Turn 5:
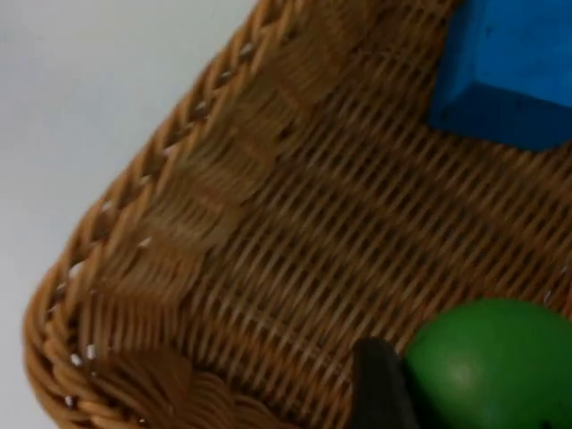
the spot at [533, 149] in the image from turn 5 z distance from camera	22.3 cm.
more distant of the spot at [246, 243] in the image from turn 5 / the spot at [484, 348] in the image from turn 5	The spot at [246, 243] in the image from turn 5.
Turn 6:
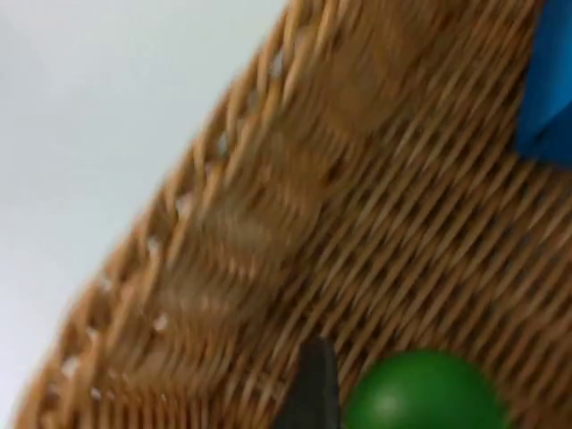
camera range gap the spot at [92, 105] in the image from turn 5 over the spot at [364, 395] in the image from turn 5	14.2 cm.
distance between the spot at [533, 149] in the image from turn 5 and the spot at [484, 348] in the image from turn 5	15.7 cm.
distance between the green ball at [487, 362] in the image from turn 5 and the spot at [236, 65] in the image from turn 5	12.6 cm.
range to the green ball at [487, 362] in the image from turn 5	9.0 cm.
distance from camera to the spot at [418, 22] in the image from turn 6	17.3 cm.
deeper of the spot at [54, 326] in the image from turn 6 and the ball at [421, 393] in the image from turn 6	The spot at [54, 326] in the image from turn 6.
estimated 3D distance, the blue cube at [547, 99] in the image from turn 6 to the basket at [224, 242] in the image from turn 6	10.0 cm.
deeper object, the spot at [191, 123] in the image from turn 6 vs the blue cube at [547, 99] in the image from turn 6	The spot at [191, 123] in the image from turn 6.
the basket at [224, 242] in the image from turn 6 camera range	14.8 cm.
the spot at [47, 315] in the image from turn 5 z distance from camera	16.4 cm.
